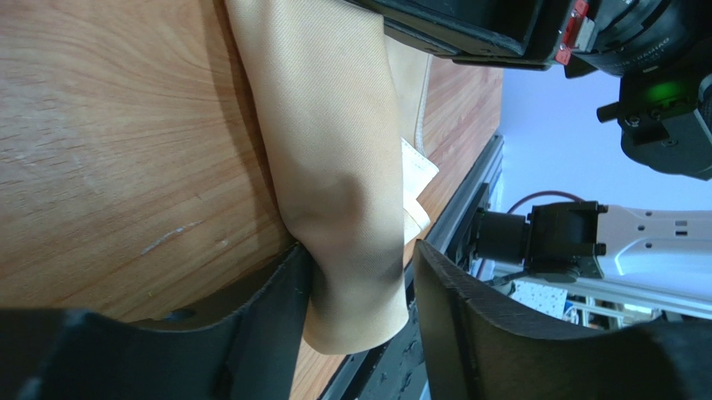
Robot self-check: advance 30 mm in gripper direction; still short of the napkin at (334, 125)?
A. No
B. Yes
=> A
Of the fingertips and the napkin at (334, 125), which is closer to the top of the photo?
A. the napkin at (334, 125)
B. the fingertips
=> A
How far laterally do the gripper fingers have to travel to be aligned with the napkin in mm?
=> left by 8 mm
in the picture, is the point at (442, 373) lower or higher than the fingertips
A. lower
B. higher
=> A
